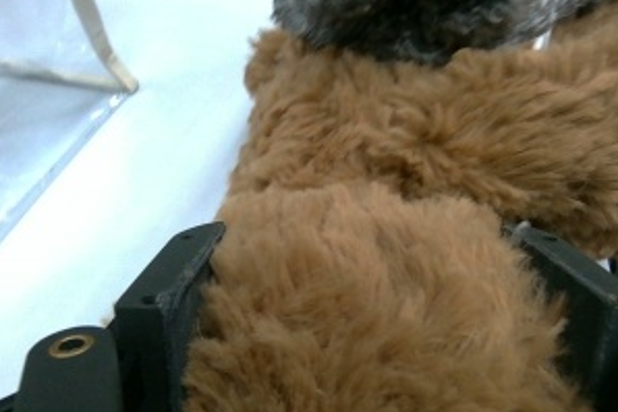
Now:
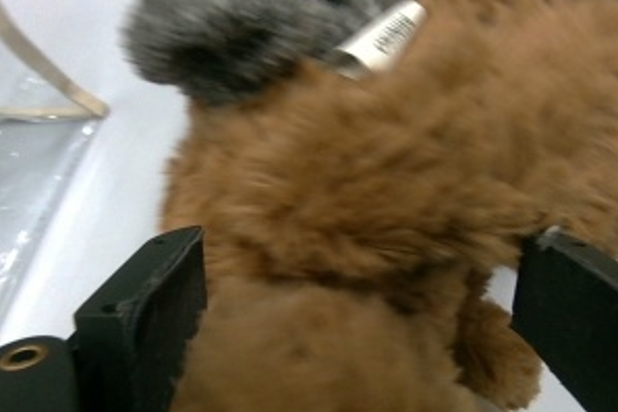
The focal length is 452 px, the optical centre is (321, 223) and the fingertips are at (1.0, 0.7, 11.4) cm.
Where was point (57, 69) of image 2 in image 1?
[105, 34]
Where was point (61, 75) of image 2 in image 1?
[106, 41]
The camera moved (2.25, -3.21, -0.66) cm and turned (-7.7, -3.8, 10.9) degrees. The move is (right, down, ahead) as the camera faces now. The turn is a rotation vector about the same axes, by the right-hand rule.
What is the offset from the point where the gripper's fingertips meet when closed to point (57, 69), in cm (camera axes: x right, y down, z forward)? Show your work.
In image 1: (105, 34)
Lens distortion: small
With the camera's turn undone = (105, 34) rotated by (7.7, 3.8, -10.9) degrees = (91, 10)
Shift in y = 10 - 69 = -59 px
Pixels from centre = 10 - 223 = -213 px
Depth = (focal length * move down - pixels from centre * move ahead) / shift = (452 * (-3.21) - (-213) * (-0.66)) / (-59) = (-1450.92 - 140.58) / (-59) = -1591.5 / (-59) = 27.0 cm
Right of the camera ~ -16.0 cm
Down from the camera ~ -9.3 cm
From the fingertips = (right, down, depth) - fingertips = (-16.0, -9.3, 27.0) - (1.0, 0.7, 11.4) = (-17.0, -10.0, 15.6) cm
Is that point where the fingertips would close? no
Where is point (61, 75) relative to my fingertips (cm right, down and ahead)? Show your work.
In image 1: (106, 41)
Lens distortion: small
With the camera's turn undone = (106, 41) rotated by (7.7, 3.8, -10.9) degrees = (94, 17)
Shift in y = 17 - 75 = -58 px
Pixels from centre = 17 - 223 = -206 px
Depth = (focal length * move down - pixels from centre * move ahead) / shift = (452 * (-3.21) - (-206) * (-0.66)) / (-58) = (-1450.92 - 135.96) / (-58) = -1586.88 / (-58) = 27.4 cm
Right of the camera ~ -16.0 cm
Down from the camera ~ -9.1 cm
From the fingertips = (right, down, depth) - fingertips = (-16.0, -9.1, 27.4) - (1.0, 0.7, 11.4) = (-17.0, -9.8, 16.0) cm
Is that point where the fingertips would close? no
